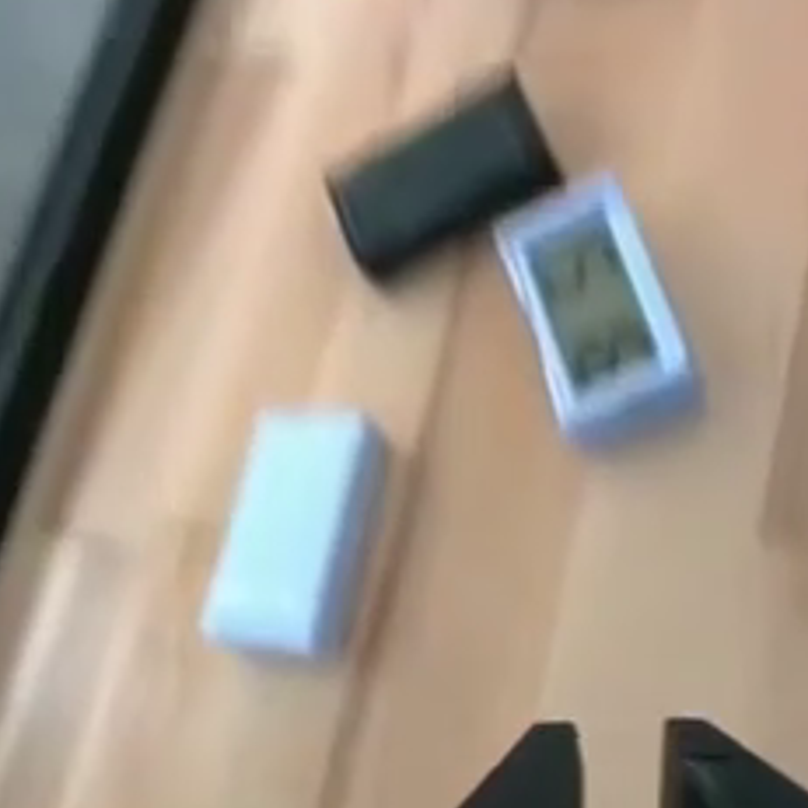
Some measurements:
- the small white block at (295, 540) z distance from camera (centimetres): 29.5
